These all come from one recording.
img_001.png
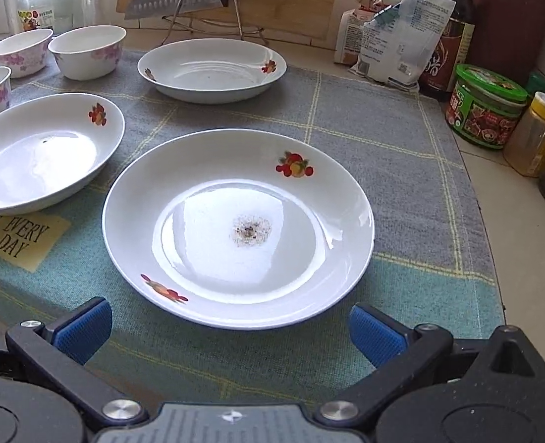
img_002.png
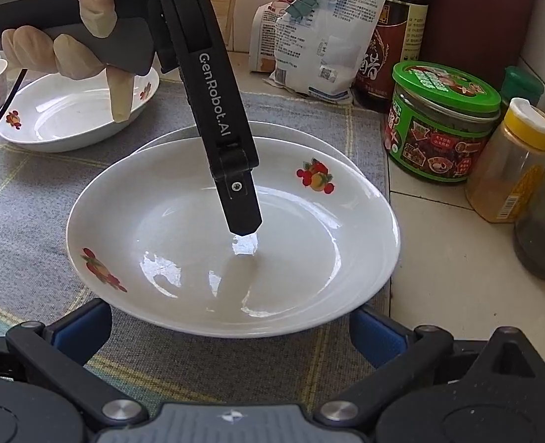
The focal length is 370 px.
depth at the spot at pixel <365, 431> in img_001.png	5.7 cm.
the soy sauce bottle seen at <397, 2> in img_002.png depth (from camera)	30.3 cm.
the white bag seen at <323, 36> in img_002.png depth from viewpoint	35.4 cm.
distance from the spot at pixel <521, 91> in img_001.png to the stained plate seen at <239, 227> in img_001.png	40.8 cm.
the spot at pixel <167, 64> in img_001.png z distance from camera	45.0 cm.
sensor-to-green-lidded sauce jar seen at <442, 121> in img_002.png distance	27.0 cm.
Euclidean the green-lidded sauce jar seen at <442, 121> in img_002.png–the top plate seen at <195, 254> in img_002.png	21.9 cm.
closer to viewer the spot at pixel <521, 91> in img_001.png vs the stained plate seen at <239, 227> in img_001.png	The stained plate seen at <239, 227> in img_001.png.
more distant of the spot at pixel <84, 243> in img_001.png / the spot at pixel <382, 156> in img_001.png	The spot at pixel <382, 156> in img_001.png.
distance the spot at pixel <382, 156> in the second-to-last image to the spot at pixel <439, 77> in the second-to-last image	22.5 cm.
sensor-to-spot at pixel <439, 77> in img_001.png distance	47.6 cm.
